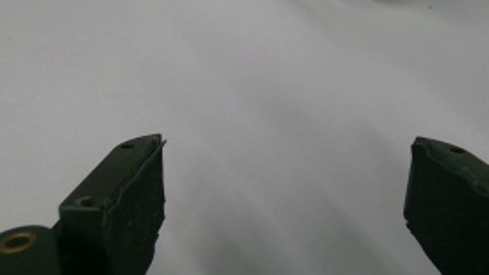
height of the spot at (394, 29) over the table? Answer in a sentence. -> Its height is 0.0 centimetres.
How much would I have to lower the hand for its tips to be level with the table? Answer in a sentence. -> The tips are 2.3 centimetres up.
